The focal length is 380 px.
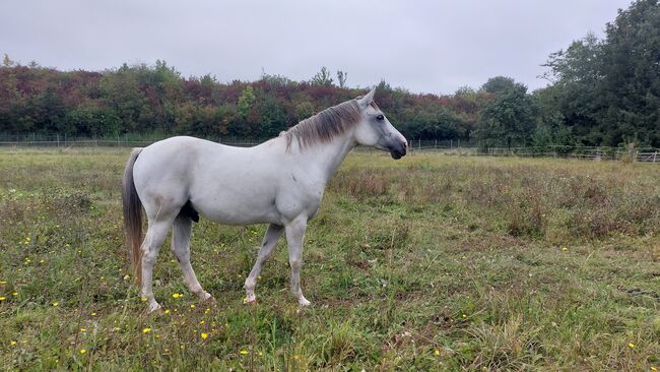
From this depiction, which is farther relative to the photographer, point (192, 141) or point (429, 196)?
point (429, 196)

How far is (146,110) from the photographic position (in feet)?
164

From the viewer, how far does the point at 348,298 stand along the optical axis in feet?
13.6

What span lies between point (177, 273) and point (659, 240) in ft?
23.0

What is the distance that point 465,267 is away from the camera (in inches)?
192

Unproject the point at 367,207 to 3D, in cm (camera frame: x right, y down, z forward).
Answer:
(87, 51, 889)

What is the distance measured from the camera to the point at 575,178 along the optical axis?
11.6m

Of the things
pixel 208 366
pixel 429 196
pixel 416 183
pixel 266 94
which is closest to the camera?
pixel 208 366

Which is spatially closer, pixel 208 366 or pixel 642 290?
pixel 208 366

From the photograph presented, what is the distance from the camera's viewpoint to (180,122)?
4822 centimetres

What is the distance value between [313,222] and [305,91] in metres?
54.4

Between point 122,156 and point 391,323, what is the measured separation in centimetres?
2580

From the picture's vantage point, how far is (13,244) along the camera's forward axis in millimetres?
5129

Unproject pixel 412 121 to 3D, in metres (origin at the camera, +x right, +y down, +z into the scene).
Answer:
(11.35, -8.84, 52.25)

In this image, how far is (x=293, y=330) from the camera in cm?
326

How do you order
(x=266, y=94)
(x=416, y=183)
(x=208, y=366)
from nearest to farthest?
(x=208, y=366)
(x=416, y=183)
(x=266, y=94)

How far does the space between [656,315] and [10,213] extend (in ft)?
29.1

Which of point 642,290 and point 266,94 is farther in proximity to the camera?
point 266,94

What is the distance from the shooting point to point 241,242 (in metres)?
5.93

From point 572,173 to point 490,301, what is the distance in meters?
13.1

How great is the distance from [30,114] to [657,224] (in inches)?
2270

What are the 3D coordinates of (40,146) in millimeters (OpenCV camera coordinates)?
(-25994, -3505, 34156)

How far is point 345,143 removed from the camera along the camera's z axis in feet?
14.1
